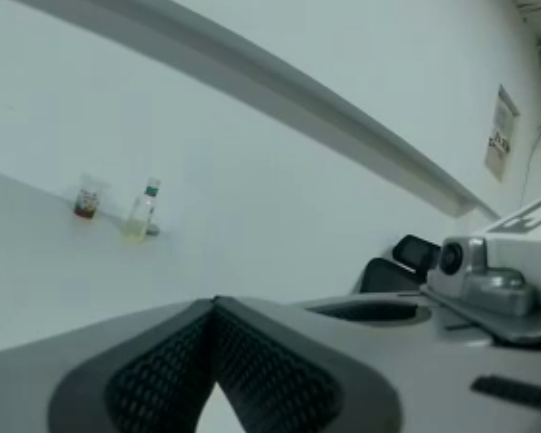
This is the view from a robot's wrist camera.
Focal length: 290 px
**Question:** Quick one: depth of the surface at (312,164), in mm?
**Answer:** 1243 mm.

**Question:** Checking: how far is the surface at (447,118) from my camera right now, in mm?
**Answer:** 1399 mm.

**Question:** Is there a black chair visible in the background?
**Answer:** Yes, part of a black chair is visible on the right.

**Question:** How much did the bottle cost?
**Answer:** The photo can't show what the bottle cost, so I can't tell.

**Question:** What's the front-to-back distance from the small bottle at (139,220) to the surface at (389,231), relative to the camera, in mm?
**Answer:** 783 mm.

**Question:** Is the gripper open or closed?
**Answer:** The gripper looks closed, with its fingertips together.

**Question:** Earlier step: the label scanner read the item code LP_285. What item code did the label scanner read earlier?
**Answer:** LP_285

